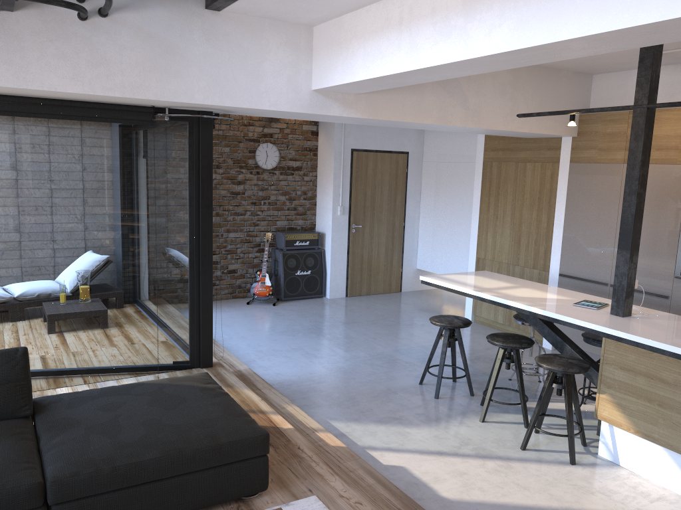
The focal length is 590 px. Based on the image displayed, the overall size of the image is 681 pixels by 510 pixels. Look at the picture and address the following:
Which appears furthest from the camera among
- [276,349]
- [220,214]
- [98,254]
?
[220,214]

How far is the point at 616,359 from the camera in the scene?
374 centimetres

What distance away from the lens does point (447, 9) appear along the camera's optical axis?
121 inches

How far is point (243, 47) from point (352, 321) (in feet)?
13.0

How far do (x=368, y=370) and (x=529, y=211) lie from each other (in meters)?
2.61

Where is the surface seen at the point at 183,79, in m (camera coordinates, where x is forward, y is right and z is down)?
(3.89, -1.04, -1.22)

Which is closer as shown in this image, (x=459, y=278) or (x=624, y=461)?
(x=624, y=461)

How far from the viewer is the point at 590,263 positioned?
5.88 metres

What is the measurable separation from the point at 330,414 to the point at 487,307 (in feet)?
10.8

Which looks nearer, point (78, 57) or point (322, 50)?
point (78, 57)

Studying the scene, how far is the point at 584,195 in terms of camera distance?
5.90 m

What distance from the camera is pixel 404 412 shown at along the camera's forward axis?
458cm

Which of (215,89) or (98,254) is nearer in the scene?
(215,89)

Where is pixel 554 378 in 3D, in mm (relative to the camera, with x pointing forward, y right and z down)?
(4048, 1472, 789)

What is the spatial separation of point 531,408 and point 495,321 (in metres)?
2.43

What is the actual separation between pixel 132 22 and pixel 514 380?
422 cm

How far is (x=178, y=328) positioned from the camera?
187 inches

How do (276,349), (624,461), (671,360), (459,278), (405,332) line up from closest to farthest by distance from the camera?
(671,360)
(624,461)
(459,278)
(276,349)
(405,332)

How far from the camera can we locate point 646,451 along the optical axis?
3.69m

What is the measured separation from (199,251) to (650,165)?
13.2 feet

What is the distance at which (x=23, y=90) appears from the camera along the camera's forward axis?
355 centimetres

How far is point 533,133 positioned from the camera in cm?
564

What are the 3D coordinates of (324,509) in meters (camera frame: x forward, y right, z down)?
(2.88, -0.08, 1.20)
